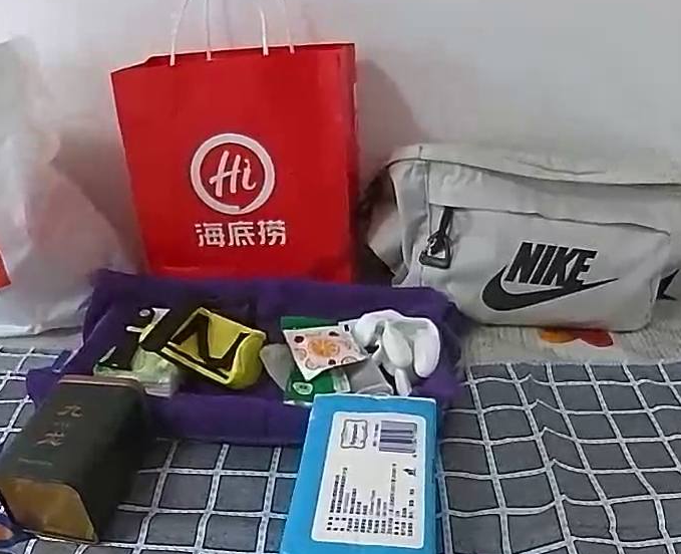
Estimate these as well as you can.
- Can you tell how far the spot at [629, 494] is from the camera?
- 40.8 cm.
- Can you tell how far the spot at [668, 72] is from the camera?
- 65.3 cm.
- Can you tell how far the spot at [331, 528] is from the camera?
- 33.4 cm.
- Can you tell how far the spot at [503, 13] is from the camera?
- 64.3 cm.
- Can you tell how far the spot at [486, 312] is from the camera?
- 63.1 cm.
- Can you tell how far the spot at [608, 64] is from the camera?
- 65.8 cm.
